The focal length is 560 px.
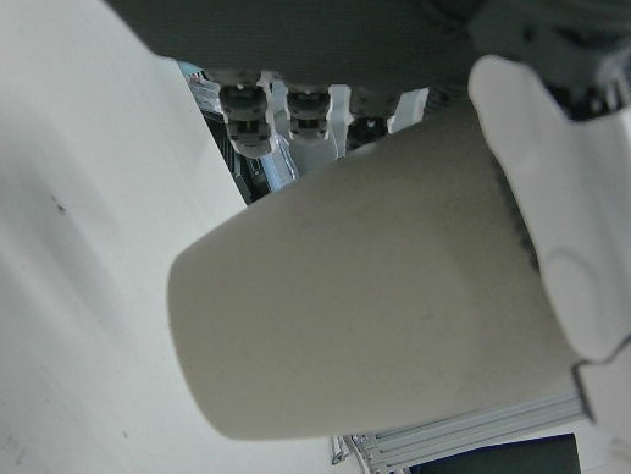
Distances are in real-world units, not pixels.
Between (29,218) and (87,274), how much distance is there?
42mm

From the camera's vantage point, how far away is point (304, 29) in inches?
3.32

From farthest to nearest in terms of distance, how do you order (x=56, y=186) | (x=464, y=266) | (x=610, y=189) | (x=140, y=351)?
(x=140, y=351) > (x=56, y=186) > (x=464, y=266) > (x=610, y=189)

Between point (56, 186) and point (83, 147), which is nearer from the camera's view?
point (56, 186)

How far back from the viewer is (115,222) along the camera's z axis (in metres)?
0.32

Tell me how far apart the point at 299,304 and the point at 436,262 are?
0.03 meters

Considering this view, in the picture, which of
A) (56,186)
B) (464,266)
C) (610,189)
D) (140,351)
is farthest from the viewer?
(140,351)

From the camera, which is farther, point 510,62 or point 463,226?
point 463,226

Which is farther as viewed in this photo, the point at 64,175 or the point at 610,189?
the point at 64,175

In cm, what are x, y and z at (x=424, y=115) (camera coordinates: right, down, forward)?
(2.5, -2.8, 12.9)

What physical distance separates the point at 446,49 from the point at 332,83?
0.064 feet

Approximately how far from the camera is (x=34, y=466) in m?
0.20

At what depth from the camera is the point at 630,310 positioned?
0.07m

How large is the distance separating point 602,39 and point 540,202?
22 millimetres

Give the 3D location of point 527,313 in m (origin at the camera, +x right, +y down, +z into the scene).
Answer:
(0.037, 0.013, 0.100)

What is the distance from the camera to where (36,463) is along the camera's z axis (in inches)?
7.97

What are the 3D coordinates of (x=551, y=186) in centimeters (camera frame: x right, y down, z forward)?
(3.1, -0.7, 7.6)

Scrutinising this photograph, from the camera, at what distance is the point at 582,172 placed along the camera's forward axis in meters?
0.07

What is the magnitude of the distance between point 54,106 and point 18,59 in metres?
0.03

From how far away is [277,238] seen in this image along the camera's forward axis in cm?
11.7

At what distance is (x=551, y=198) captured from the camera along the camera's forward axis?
0.250 feet

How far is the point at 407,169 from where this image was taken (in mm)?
109

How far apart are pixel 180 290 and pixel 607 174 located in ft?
0.31
